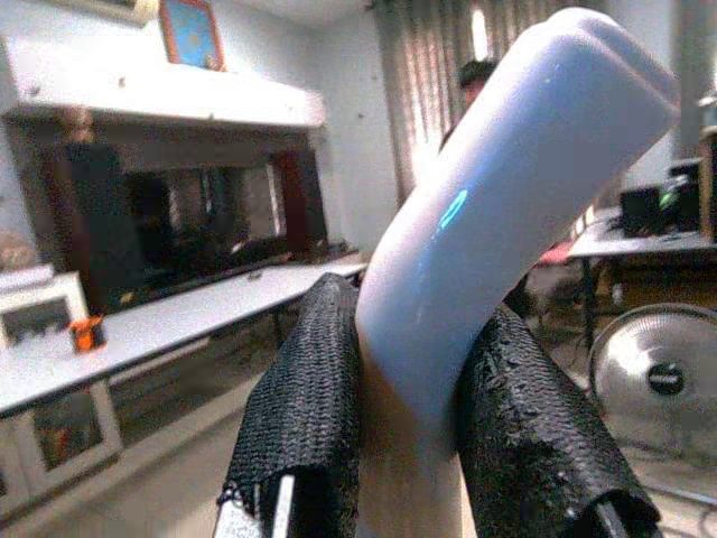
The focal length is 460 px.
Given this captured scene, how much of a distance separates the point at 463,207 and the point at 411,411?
3.4 cm

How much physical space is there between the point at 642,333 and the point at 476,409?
1413 mm

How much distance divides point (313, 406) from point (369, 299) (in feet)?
0.075

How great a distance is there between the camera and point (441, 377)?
7.2 cm

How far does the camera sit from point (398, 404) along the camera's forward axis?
7.4cm

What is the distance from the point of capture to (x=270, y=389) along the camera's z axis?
62 mm

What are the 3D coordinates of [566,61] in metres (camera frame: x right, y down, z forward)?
(0.030, -0.029, 0.065)

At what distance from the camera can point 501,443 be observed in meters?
0.058

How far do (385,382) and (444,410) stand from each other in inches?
0.42

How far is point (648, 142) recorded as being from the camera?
70 millimetres

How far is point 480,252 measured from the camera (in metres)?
0.069

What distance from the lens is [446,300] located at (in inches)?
2.73

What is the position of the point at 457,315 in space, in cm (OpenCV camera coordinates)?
(1.5, 0.8, 7.0)

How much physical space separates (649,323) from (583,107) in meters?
1.412

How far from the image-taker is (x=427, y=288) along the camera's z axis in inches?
2.73

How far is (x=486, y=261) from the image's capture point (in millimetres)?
69

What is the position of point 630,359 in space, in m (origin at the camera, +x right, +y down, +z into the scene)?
(0.747, 0.260, 1.246)
